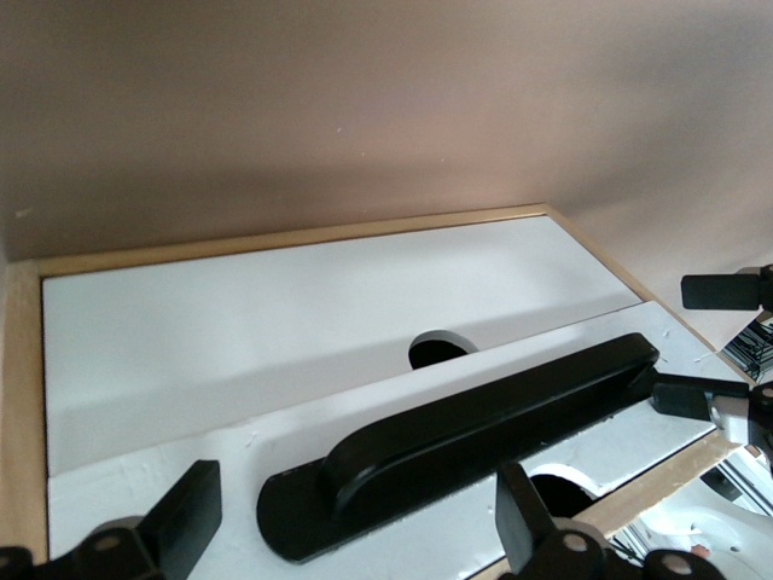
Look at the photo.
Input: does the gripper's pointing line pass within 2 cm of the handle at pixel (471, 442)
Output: no
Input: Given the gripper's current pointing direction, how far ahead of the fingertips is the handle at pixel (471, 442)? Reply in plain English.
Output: Only counting the approach direction, the handle at pixel (471, 442) is forward of the fingertip plane by 1.6 cm.
